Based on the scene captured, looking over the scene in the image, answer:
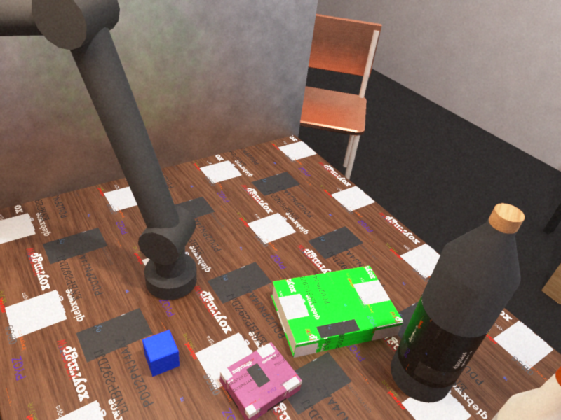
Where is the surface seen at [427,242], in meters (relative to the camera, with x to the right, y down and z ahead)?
(0.751, 0.167, 2.310)

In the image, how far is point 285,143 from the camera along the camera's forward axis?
1133mm

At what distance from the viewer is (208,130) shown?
1007 mm

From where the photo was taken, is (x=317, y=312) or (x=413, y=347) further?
(x=317, y=312)

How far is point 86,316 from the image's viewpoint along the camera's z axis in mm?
683

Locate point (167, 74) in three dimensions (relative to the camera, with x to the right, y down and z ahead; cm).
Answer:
(-21.8, -26.2, 87.4)

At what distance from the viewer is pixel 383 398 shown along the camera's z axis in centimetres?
62.9

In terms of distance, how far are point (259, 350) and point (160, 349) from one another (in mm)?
135

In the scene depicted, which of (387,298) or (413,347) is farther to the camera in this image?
(387,298)

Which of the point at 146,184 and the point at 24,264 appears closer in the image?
the point at 146,184

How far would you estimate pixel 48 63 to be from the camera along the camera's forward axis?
29.30 inches

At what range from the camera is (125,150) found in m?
0.574

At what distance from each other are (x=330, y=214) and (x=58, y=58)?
56.8 cm

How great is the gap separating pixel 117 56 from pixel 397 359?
0.541 meters

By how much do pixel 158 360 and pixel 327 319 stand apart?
9.77 inches

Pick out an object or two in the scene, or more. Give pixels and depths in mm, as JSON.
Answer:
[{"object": "bottle", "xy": [458, 306], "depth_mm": 509}, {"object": "book", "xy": [334, 310], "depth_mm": 696}, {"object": "block", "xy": [160, 353], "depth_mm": 605}, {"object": "box", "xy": [259, 381], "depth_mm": 601}]

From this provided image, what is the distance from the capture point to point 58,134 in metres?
0.823

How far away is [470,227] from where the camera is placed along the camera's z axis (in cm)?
244.4
